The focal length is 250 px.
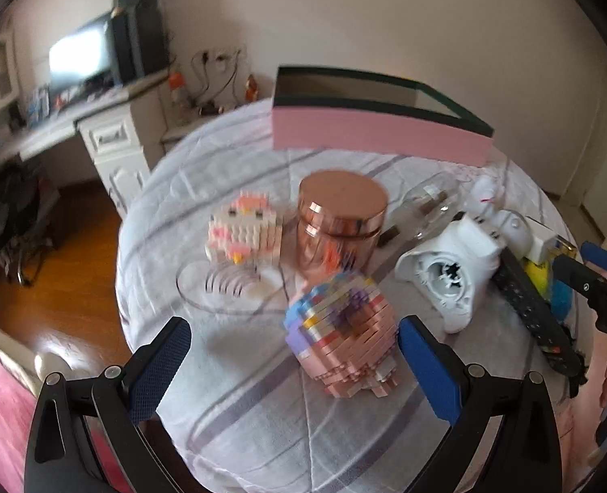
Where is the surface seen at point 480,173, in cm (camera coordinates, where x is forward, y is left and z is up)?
(24.8, -22.5, 9.1)

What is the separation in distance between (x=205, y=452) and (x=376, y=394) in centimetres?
8.8

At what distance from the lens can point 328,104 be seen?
212mm

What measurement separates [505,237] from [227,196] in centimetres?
21.3

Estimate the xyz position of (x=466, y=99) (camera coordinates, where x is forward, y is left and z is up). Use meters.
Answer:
(1.132, -1.060, 0.934)

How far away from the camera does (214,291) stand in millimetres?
130

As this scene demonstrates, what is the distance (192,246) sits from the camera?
149mm

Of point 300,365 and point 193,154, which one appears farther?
point 193,154

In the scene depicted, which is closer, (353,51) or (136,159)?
(136,159)

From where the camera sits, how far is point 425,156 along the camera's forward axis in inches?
10.04

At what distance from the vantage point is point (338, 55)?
991 millimetres

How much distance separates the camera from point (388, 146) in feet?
0.806

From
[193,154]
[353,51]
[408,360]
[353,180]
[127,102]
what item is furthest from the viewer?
[353,51]

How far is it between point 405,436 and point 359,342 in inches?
2.13

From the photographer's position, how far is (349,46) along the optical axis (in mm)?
951

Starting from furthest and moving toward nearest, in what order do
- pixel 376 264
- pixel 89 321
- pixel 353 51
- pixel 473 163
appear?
pixel 353 51 → pixel 89 321 → pixel 473 163 → pixel 376 264

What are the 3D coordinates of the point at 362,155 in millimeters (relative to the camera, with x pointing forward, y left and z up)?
(241, -61, 93)

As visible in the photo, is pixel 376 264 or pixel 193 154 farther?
pixel 193 154

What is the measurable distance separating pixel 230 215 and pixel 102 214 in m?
1.625

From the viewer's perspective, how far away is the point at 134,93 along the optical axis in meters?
0.631

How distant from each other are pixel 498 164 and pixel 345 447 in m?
0.401

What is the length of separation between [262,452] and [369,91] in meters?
0.509

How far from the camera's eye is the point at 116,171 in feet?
2.661
